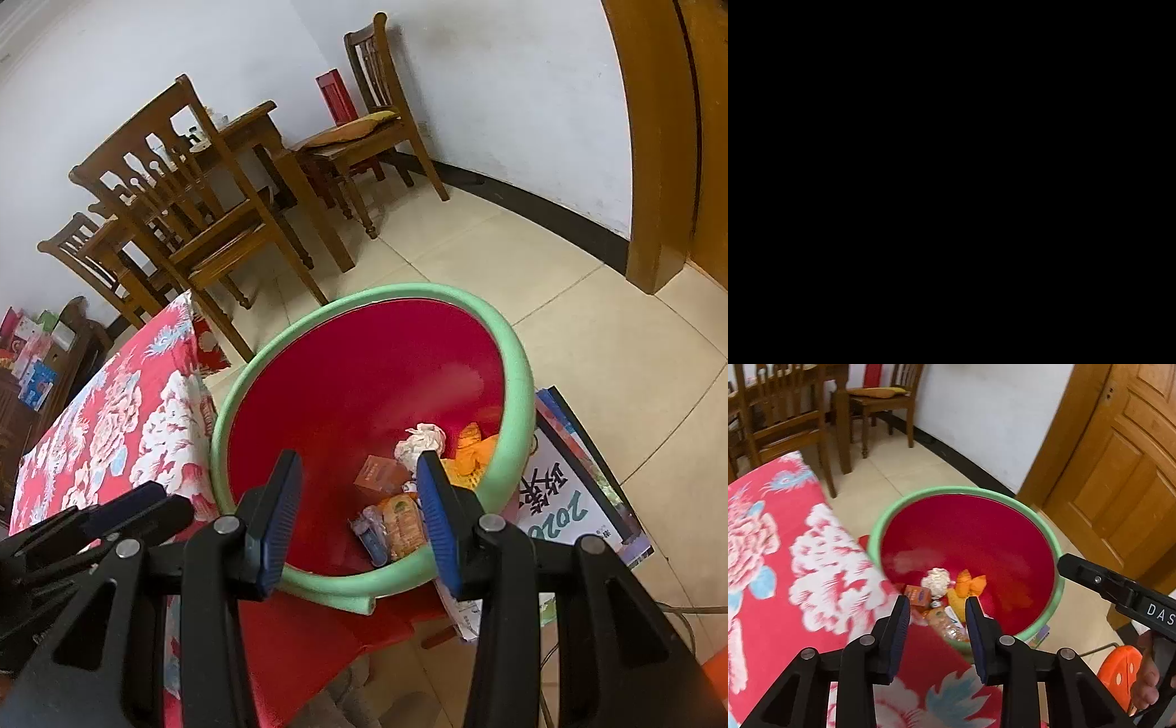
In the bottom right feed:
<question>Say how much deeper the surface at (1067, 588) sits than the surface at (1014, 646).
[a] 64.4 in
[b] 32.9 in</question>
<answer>[b] 32.9 in</answer>
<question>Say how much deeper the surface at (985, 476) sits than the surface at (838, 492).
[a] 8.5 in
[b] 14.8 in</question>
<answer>[a] 8.5 in</answer>
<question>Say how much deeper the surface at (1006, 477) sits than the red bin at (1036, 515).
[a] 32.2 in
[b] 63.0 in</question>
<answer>[a] 32.2 in</answer>
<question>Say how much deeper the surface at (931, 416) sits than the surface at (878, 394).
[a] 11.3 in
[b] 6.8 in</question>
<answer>[a] 11.3 in</answer>
